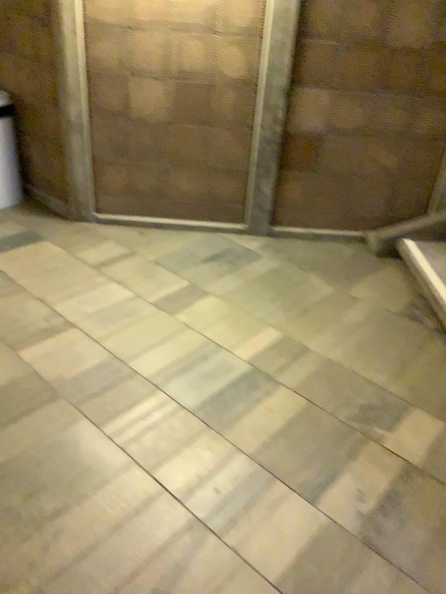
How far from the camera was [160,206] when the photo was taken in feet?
11.0

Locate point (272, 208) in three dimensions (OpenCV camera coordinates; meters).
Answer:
(0.33, -0.55, 3.33)

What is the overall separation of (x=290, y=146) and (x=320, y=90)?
0.36m

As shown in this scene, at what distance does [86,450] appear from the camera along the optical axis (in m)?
1.76

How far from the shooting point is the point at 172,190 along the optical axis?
330 centimetres

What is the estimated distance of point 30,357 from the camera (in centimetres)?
216

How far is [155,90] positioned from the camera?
9.71 feet

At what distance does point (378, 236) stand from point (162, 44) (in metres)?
1.81

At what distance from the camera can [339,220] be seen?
11.0ft

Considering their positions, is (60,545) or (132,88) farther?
(132,88)

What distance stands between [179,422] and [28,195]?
8.08ft

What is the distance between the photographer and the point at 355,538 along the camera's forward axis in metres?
1.55

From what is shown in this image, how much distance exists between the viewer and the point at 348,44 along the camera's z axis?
2.80 metres

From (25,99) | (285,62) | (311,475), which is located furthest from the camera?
(25,99)

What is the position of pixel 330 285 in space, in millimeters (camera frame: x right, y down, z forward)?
(628, -30, 2900)

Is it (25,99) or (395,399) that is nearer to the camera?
(395,399)

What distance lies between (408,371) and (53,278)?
6.23 ft

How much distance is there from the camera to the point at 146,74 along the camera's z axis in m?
2.91

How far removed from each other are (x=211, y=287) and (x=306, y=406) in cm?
98

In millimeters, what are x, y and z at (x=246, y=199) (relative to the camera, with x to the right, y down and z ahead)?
(160, -604, 3297)

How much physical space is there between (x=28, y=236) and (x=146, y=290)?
102 centimetres

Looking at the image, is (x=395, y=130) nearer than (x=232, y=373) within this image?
No

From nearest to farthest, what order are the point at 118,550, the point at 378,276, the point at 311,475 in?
1. the point at 118,550
2. the point at 311,475
3. the point at 378,276
